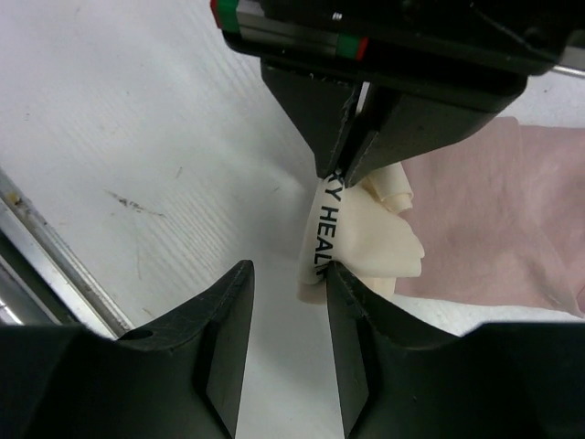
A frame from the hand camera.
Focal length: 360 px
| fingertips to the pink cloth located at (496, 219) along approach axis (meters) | 0.040 |
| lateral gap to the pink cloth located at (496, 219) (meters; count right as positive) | 0.112 |
